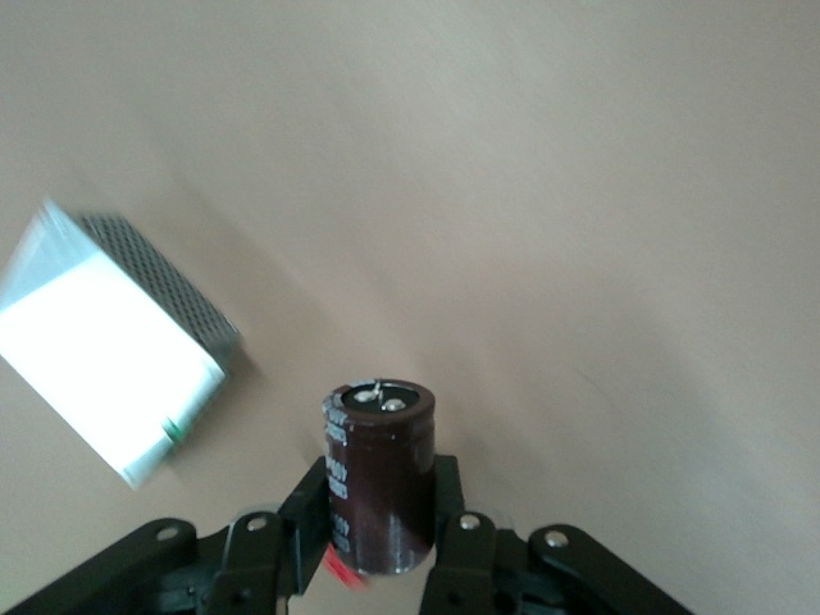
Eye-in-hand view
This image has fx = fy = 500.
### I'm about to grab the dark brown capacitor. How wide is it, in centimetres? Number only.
2.8

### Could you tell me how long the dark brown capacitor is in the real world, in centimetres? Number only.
5.1

